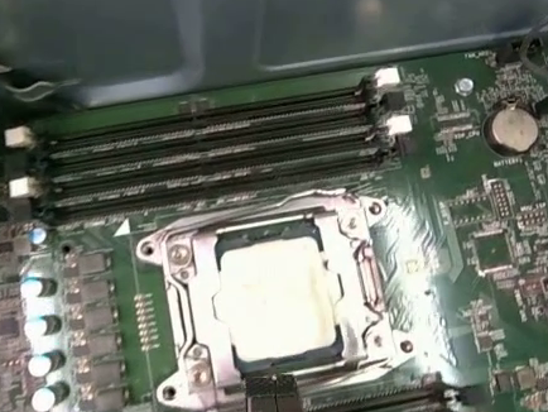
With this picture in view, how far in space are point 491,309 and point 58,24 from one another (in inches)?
7.58

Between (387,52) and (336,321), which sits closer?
(336,321)

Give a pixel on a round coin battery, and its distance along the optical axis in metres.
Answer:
(508, 127), 0.217 metres

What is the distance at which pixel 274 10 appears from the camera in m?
0.17

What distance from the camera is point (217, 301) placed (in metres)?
0.19

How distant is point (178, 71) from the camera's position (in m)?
0.20

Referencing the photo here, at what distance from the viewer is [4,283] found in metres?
0.19

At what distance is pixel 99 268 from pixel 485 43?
190 mm

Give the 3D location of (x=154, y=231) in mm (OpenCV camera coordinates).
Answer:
(-48, 10, 200)

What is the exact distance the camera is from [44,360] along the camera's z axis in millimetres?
179

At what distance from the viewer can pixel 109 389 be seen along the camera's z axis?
0.18 metres

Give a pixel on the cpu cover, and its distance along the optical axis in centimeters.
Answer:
(368,286), 19.9 centimeters

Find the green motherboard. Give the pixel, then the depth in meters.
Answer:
[472, 321], 0.206 meters

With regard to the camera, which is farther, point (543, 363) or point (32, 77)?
point (543, 363)

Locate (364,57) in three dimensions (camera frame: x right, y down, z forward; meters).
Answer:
(0.039, -0.064, 0.217)

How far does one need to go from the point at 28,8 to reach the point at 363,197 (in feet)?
0.46

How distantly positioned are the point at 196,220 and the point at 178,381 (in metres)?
0.06

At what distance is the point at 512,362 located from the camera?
8.08 inches

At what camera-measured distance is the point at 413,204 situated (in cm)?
21.3
